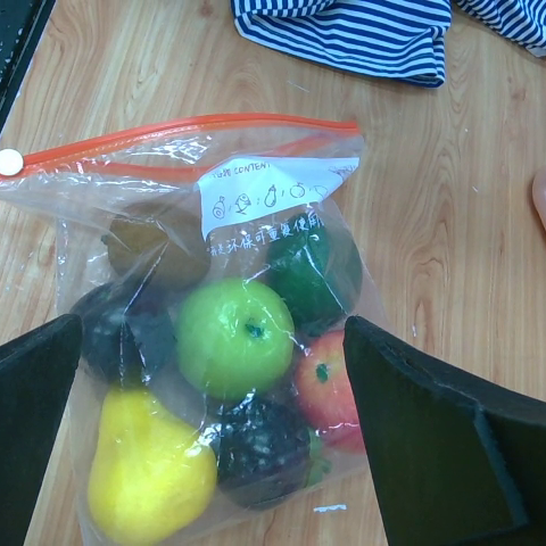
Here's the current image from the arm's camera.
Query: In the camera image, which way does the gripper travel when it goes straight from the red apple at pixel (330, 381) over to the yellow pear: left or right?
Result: left
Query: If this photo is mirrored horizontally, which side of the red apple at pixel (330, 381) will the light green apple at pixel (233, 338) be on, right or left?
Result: right
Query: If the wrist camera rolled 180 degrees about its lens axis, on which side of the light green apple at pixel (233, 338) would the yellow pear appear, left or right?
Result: right
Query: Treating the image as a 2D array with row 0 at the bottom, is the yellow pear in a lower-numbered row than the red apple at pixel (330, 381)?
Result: yes
